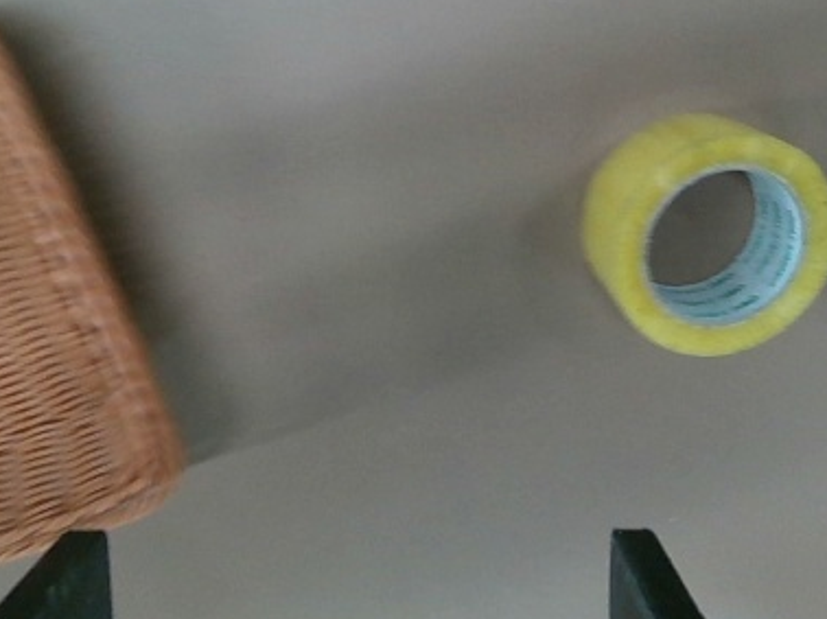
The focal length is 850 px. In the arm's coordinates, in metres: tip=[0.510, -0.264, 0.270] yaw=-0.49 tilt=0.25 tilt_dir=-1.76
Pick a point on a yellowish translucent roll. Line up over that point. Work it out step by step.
Yellowish translucent roll: at (718, 316)
Where the gripper would land: (351, 183)
Error right in the picture ≈ 0.177 m
Error up in the picture ≈ -0.066 m
Picture right, in the arm's axes = (cos(yaw), sin(yaw)) = (cos(-0.49), sin(-0.49)) = (0.882, -0.471)
Picture up, in the arm's axes = (-sin(yaw), cos(yaw)) = (0.471, 0.882)
Move = error right · picture right + error up · picture up = 0.177 · (0.882, -0.471) + (-0.066) · (0.471, 0.882) = (0.125, -0.142) m
New position = tip + move = (0.510, -0.264) + (0.125, -0.142) = (0.635, -0.406) m
Length of the move = √(0.125² + (-0.142)²) = 0.189 m
Already lined up (within 0.02 m)? 0.189 ≥ 0.02, so no
